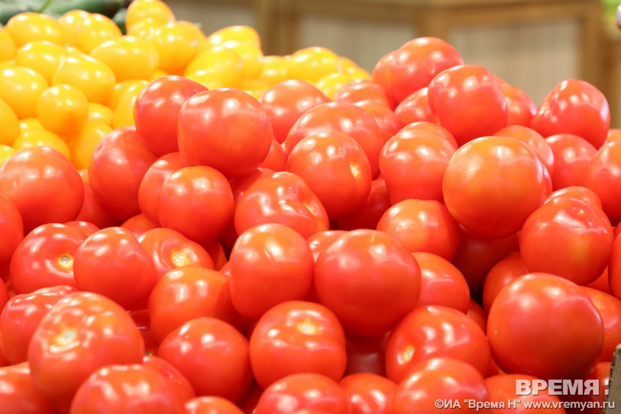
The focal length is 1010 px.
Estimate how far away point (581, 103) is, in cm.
73.5
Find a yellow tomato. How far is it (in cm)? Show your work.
Location: (128, 57)
Endpoints: (92, 50), (158, 63)
Size in the image = √((158 − 92)² + (63 − 50)²) = 67 px
Actual size ≈ 6.5 cm
Depth = focal length × actual size / size in the image = 1010 × 6.5 / 67 = 98.0 cm
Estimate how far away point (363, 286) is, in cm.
55.8
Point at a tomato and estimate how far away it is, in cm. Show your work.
Location: (80, 344)
Endpoints: (34, 382), (123, 310)
Size in the image = √((123 − 34)² + (382 − 310)²) = 114 px
Actual size ≈ 6.0 cm
Depth = focal length × actual size / size in the image = 1010 × 6.0 / 114 = 53.2 cm
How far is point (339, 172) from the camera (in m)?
0.643
